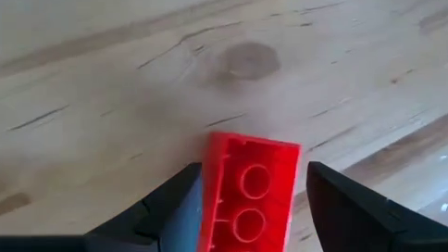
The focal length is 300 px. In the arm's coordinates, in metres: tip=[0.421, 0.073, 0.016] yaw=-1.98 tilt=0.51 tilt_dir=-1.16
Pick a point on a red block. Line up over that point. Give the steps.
Red block: pixel (249, 167)
Where the gripper would land: (243, 169)
Gap right in the image ~ 0.002 m
Gap up in the image ~ 0.001 m
Image right, in the arm's axes = (cos(yaw), sin(yaw)) = (cos(-1.98), sin(-1.98)) = (-0.398, -0.917)
Image up, in the arm's axes = (-sin(yaw), cos(yaw)) = (0.917, -0.398)
Move = gap right * image right + gap up * image up = 0.002 * (-0.398, -0.917) + 0.001 * (0.917, -0.398) = (0.000, -0.002) m
New position = tip + move = (0.421, 0.073) + (0.000, -0.002) = (0.421, 0.071) m
Distance to move = sqrt(0.000**2 + (-0.002)**2) = 0.002 m
Lined up before moving (within 0.02 m)? 0.002 < 0.02, so yes
